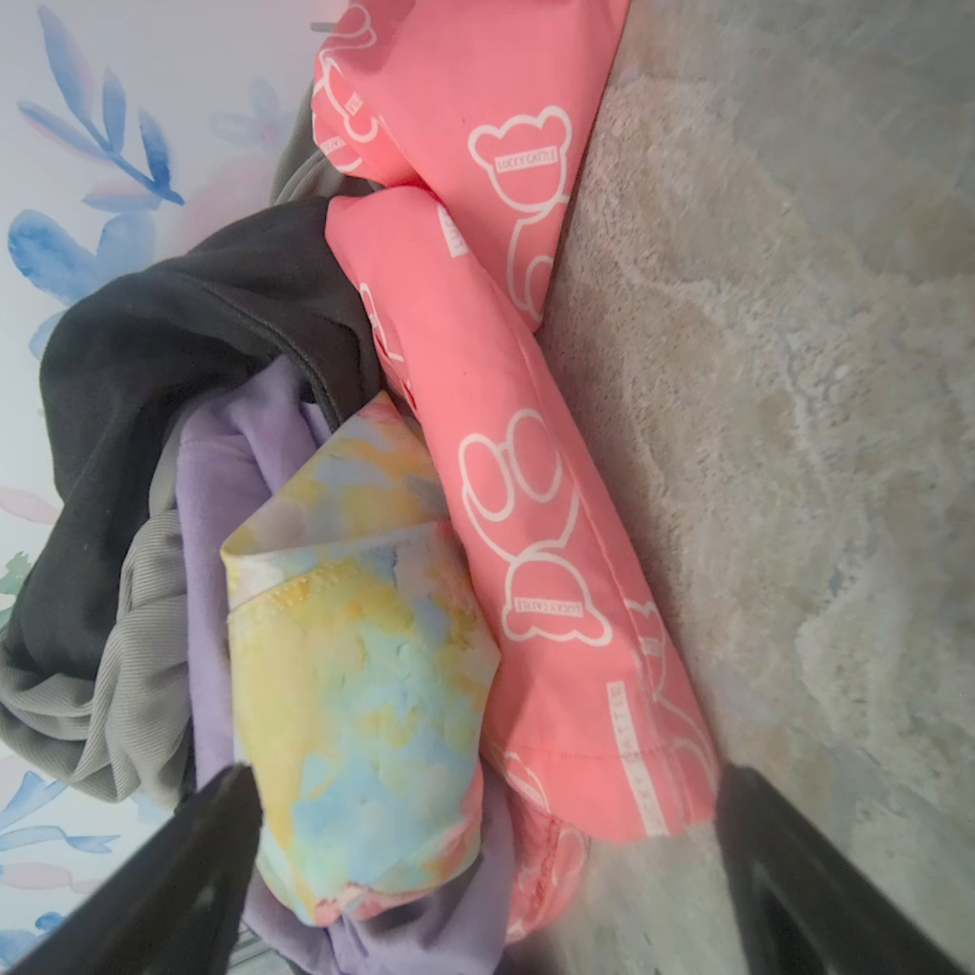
The cloth at (364, 648) is approximately 7.2 centimeters in width.
